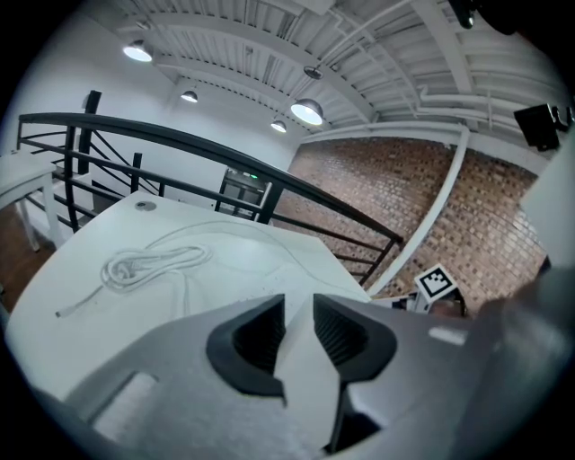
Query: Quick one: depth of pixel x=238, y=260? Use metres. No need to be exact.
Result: 0.30 metres
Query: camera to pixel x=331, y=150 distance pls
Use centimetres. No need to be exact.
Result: 313 centimetres
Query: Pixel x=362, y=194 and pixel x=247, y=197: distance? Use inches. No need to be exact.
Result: 180 inches
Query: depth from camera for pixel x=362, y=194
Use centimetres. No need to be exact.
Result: 207 centimetres
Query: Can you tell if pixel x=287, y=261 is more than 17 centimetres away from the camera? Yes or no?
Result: Yes
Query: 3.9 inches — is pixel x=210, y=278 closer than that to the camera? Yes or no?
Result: No
